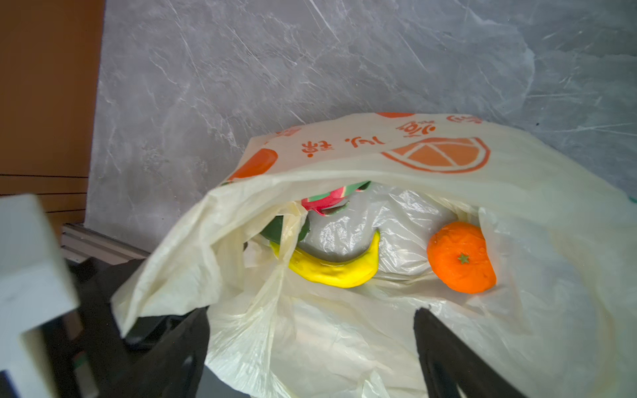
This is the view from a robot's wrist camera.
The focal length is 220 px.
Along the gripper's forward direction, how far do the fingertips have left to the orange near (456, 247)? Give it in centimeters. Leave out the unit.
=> 12.6
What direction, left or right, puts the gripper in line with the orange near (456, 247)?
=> right
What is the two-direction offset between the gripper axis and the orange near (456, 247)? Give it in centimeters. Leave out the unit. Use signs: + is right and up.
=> (15.8, -7.1)
